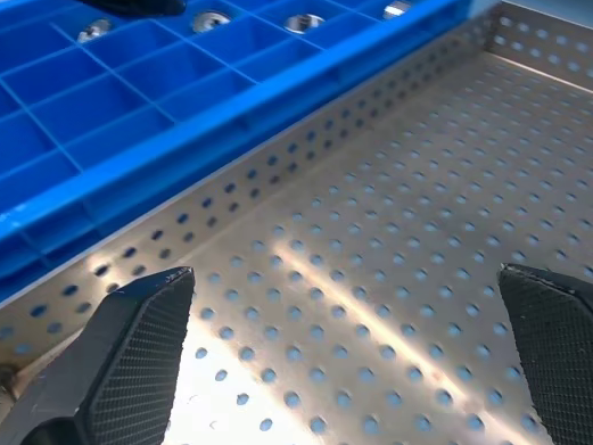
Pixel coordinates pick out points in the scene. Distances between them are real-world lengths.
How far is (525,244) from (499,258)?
0.022 metres

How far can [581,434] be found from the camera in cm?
7.3

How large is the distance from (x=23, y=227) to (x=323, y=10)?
29.2 centimetres

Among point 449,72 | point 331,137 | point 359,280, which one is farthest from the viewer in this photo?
point 449,72

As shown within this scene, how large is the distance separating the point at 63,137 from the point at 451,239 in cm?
25.8

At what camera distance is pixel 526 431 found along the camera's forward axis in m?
0.191

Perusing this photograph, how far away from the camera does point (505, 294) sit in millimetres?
99

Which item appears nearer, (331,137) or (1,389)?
(1,389)

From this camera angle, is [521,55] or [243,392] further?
[521,55]

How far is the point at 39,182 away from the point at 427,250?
0.737 ft

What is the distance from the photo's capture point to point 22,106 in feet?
0.926

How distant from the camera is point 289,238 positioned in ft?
0.859

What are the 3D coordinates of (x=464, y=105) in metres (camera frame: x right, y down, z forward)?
(0.129, -0.090, 0.344)

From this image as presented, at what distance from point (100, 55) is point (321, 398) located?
0.964ft

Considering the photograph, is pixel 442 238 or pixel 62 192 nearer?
pixel 62 192

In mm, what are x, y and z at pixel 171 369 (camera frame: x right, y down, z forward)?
(-24, 28, 84)

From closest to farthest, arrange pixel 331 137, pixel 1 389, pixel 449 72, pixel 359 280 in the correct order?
pixel 1 389 < pixel 359 280 < pixel 331 137 < pixel 449 72

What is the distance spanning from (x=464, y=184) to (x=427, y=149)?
39mm

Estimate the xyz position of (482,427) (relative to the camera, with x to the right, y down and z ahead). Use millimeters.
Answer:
(81, 89, 192)

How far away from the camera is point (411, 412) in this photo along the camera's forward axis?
0.648 ft

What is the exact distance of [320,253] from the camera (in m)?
0.255

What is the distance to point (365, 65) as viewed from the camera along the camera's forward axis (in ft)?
1.026

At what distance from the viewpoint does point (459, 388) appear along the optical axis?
204 mm
